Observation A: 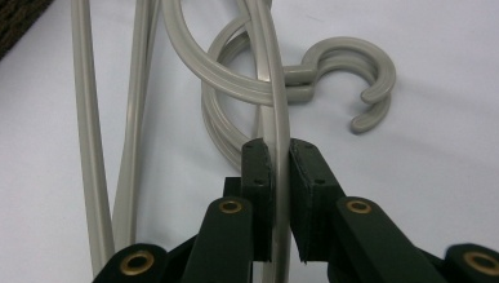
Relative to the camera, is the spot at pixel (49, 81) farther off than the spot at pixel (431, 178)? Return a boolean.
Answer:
true
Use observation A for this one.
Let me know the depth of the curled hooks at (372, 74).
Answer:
approx. 20.3 centimetres
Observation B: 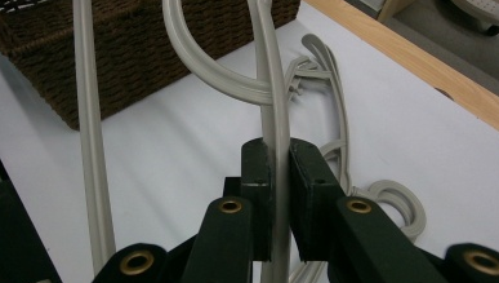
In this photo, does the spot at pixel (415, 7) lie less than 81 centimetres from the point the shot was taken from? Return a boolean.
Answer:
false
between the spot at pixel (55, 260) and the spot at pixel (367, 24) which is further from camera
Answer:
the spot at pixel (367, 24)
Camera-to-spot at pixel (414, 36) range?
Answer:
approx. 146.6 centimetres
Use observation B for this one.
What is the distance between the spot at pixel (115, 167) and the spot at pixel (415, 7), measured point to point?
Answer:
approx. 189.5 centimetres
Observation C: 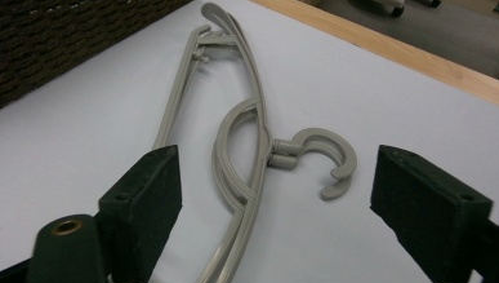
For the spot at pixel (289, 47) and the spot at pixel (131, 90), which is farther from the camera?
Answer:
the spot at pixel (289, 47)
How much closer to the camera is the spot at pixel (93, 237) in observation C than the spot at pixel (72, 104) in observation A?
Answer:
17.3 centimetres
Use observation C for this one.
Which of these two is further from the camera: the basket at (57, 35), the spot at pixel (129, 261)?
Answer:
the basket at (57, 35)
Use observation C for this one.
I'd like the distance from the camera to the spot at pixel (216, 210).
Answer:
approx. 23.9 centimetres
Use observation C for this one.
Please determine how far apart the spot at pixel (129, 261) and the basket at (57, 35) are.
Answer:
approx. 32.0 centimetres
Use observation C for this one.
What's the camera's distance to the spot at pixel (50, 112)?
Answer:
approx. 29.0 centimetres
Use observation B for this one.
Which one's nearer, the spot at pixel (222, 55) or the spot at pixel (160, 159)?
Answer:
the spot at pixel (160, 159)
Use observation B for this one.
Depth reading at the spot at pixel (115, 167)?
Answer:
approx. 30.6 centimetres
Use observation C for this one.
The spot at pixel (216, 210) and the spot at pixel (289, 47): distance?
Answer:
approx. 25.4 centimetres
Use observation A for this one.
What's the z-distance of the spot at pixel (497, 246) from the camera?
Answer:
approx. 15.5 centimetres
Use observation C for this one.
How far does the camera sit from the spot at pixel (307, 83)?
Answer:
approx. 34.5 centimetres
